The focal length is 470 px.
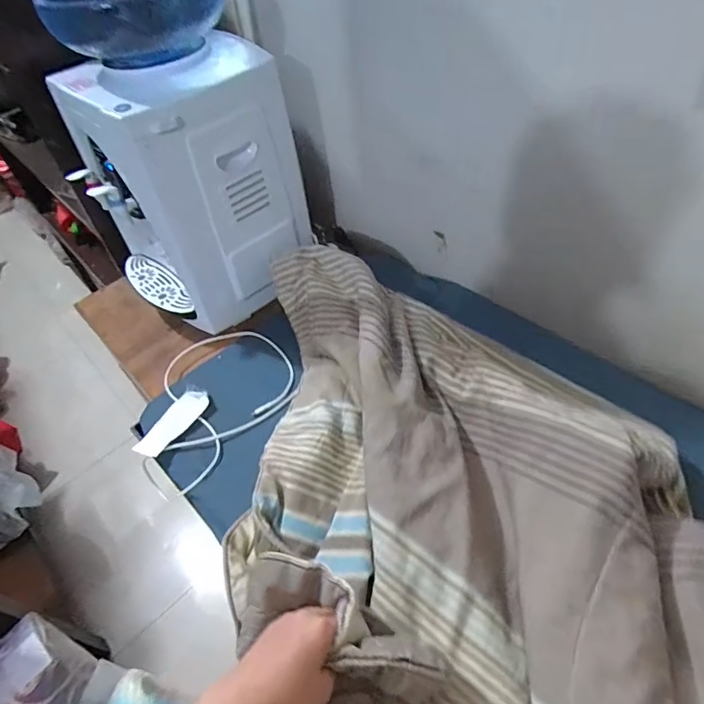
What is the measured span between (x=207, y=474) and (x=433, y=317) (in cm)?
44.9

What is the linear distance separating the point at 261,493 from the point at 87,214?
819 mm

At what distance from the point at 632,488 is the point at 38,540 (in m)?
1.660

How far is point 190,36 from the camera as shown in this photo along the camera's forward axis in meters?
0.748

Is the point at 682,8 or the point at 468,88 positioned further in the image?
the point at 468,88

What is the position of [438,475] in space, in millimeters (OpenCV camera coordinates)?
(109, 156, 594)

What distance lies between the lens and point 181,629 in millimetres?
1414

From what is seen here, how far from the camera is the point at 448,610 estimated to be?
1.657 feet

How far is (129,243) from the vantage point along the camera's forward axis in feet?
3.363

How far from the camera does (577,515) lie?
0.510m

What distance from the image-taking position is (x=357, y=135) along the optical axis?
2.896 ft

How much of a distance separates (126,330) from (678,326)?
97.3 cm

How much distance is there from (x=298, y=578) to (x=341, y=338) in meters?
0.391

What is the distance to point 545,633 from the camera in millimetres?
478

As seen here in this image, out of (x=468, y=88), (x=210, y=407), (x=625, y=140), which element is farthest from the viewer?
(x=210, y=407)

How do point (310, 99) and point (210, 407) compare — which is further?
point (310, 99)

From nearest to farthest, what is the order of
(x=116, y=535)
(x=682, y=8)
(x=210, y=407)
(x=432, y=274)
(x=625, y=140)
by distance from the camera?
(x=682, y=8), (x=625, y=140), (x=210, y=407), (x=432, y=274), (x=116, y=535)

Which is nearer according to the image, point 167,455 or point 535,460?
point 535,460

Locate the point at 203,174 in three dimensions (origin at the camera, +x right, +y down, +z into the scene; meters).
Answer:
(-0.231, -0.277, 0.736)

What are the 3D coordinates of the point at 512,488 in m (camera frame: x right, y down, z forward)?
(0.204, 0.173, 0.600)

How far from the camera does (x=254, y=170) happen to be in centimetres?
79.9

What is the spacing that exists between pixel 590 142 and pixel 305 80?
0.574 meters

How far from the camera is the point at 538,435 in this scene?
586mm
